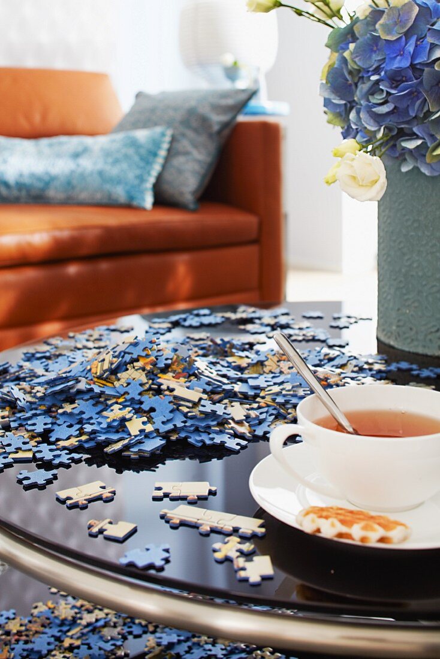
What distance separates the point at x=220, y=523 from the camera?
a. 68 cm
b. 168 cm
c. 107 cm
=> a
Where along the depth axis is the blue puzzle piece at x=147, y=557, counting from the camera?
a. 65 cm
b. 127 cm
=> a
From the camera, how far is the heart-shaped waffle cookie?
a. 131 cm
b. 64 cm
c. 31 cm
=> b
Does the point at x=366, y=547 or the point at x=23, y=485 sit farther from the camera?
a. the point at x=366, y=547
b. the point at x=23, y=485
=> b
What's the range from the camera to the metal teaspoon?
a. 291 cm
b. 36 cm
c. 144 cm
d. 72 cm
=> d
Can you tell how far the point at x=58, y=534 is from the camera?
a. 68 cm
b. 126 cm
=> a
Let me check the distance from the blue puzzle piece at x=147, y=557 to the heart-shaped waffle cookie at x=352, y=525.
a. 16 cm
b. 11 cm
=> b
